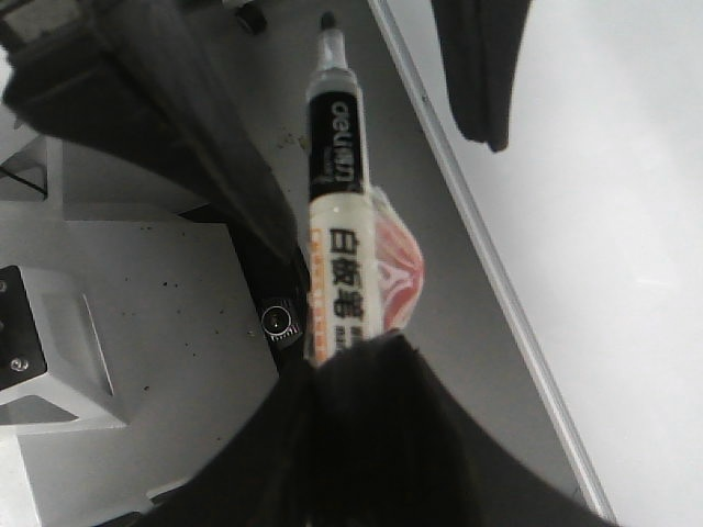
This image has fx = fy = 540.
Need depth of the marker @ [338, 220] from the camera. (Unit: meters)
I'd say 0.127 m.
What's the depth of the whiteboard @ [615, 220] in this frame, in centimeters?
The camera is 32.6 cm from the whiteboard @ [615, 220].
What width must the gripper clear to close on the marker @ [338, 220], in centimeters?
I'd put it at 1.6 cm.
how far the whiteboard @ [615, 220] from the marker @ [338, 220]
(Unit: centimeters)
The distance is about 25.6 cm.
